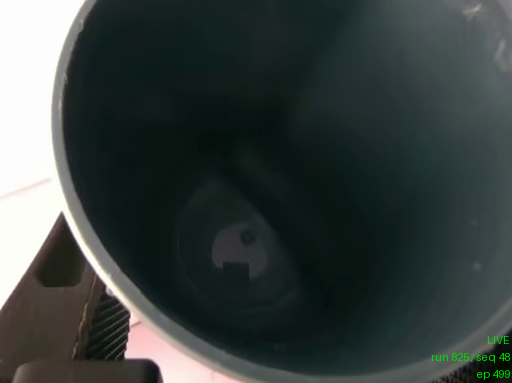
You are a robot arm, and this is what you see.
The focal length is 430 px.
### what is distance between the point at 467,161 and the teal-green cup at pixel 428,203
1.4 centimeters.

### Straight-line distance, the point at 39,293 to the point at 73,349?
1.3 centimeters.

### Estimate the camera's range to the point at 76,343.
7.1 centimeters.

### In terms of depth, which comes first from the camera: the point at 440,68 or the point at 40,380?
The point at 40,380.

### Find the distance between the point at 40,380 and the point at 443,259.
7.1 centimeters.

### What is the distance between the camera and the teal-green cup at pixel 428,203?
9.5 centimeters.

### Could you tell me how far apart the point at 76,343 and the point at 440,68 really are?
8.3 centimeters.

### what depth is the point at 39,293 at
7.6 centimeters.

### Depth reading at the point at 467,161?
8.4 centimeters.

